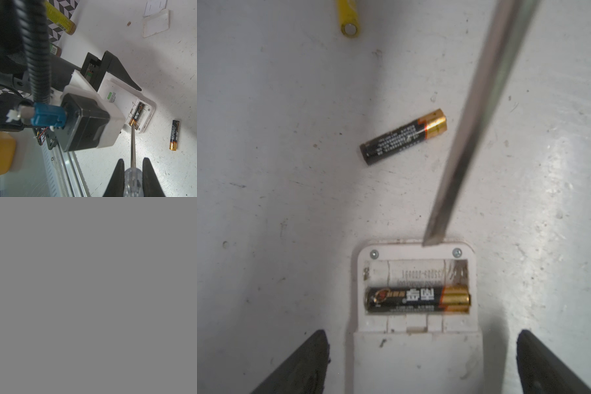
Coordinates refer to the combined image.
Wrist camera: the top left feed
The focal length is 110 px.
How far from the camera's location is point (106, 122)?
8.9 centimetres

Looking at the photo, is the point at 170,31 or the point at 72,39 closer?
the point at 170,31

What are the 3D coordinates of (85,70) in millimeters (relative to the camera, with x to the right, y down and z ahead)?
(-14, -34, 154)

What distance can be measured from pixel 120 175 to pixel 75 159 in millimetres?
270

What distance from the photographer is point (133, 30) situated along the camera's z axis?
0.827 feet

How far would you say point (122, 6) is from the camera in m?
0.302

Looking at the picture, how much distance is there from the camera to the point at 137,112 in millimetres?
196

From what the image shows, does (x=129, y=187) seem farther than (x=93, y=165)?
No

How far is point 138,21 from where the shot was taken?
247 millimetres

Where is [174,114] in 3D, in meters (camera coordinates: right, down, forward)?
(0.120, 0.024, 0.151)

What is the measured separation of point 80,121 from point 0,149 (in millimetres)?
688

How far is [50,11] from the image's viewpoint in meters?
0.425

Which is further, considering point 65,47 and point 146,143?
point 65,47

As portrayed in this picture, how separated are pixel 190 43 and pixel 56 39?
58.1cm

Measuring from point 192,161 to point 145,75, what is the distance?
153 mm

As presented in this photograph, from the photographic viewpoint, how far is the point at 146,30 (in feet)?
0.733

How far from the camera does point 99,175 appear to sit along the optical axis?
23.8 cm
